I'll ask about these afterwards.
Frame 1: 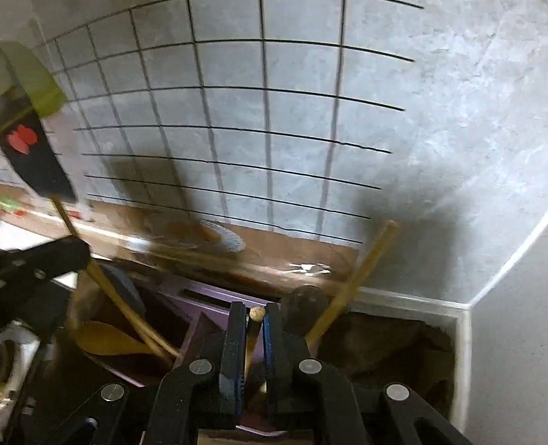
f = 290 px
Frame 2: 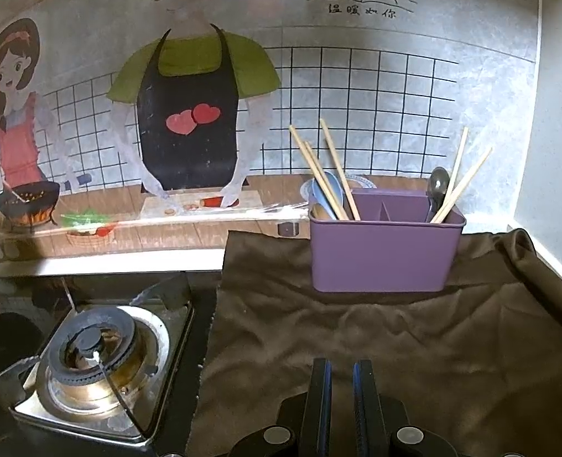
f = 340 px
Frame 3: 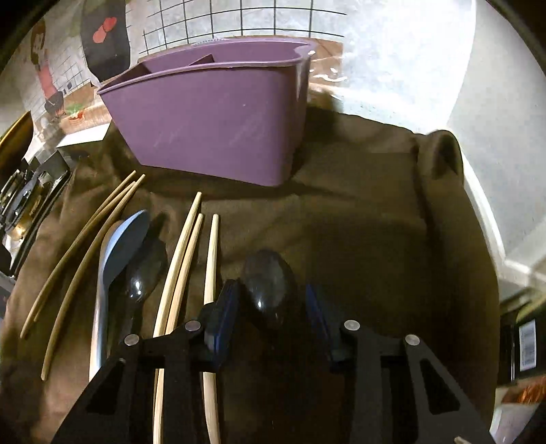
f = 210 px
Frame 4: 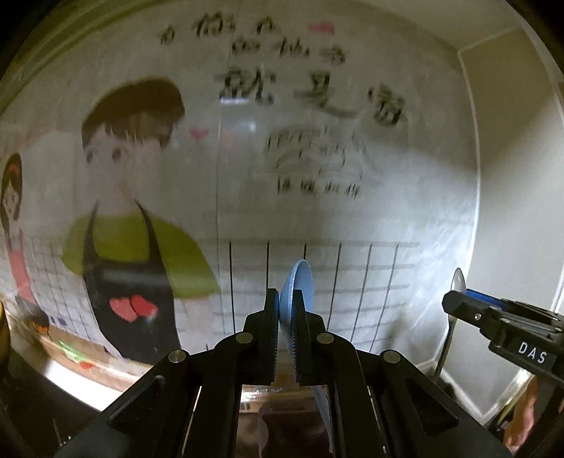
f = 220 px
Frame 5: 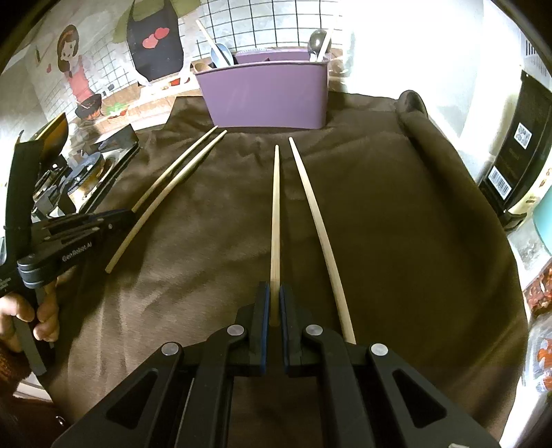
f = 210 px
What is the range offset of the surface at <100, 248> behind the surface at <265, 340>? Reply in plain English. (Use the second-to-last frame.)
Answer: Roughly 131 mm.
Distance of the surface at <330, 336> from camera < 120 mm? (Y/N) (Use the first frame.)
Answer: N
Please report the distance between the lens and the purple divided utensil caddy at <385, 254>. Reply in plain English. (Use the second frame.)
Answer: I'd say 389 mm.
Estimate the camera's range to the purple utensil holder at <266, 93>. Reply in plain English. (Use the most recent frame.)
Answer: 236 mm.
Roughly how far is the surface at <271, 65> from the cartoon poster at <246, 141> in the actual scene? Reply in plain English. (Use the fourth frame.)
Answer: Close to 100 mm.
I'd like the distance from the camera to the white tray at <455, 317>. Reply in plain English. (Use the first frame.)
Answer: Estimated at 259 mm.
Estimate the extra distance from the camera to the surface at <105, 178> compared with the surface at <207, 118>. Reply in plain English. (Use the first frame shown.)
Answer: Estimated 76 mm.
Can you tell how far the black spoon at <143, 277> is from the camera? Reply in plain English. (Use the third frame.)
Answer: Its depth is about 126 mm.
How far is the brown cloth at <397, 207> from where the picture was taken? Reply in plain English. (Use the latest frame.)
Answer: The depth is 176 mm.
